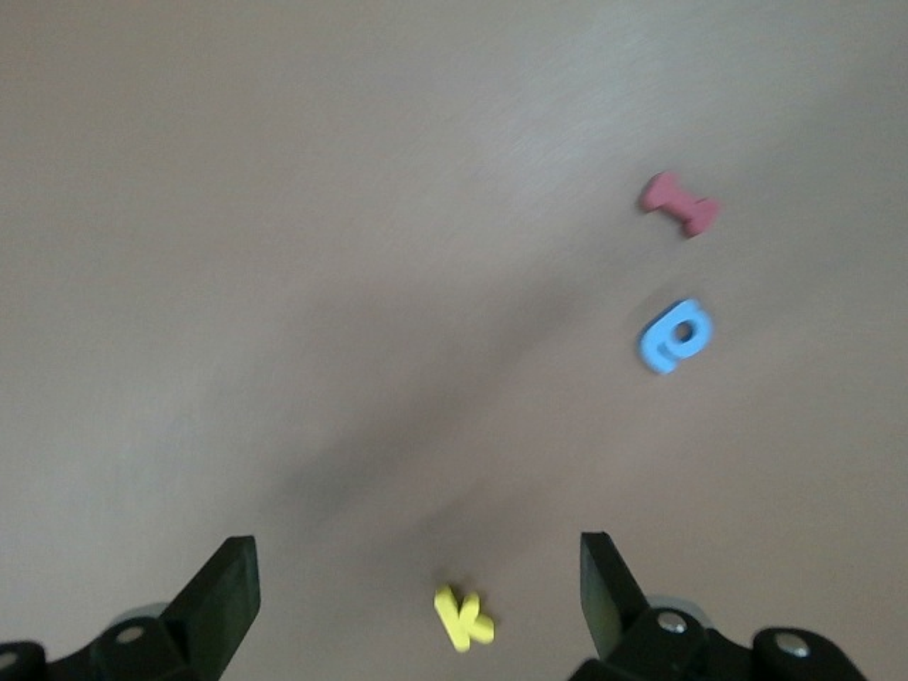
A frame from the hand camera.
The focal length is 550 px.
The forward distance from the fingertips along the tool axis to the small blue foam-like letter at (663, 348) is 10.1 cm.
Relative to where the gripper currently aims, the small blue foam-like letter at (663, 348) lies 10.9 cm to the right and 4.6 cm up.
